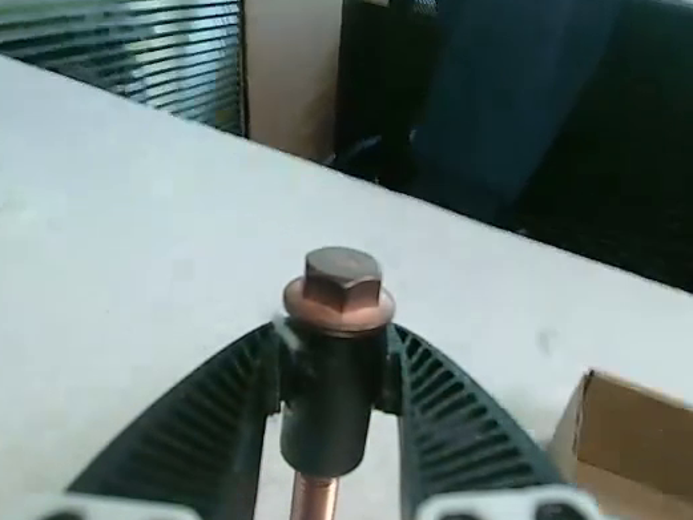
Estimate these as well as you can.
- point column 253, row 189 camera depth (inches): 19.3
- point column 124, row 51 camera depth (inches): 35.9
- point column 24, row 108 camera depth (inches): 22.2
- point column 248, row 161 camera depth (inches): 21.2
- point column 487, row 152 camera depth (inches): 18.9
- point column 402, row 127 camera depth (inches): 25.0
